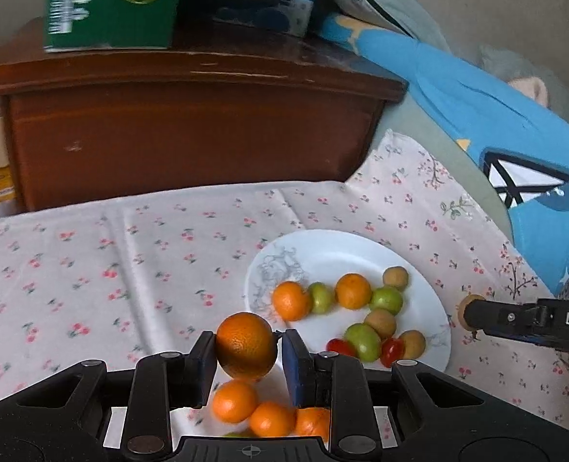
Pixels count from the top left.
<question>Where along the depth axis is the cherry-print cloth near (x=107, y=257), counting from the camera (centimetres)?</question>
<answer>30.9 centimetres.</answer>
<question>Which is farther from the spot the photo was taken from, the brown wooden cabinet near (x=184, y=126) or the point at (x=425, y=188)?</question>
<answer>The point at (x=425, y=188).</answer>
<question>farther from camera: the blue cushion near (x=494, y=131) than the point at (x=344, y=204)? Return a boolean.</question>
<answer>False</answer>
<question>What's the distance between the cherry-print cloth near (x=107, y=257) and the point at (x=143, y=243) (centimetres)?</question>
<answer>3.9 centimetres.</answer>
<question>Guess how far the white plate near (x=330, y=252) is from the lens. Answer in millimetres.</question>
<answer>387 millimetres.</answer>
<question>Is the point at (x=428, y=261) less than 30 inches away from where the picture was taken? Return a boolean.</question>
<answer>True</answer>
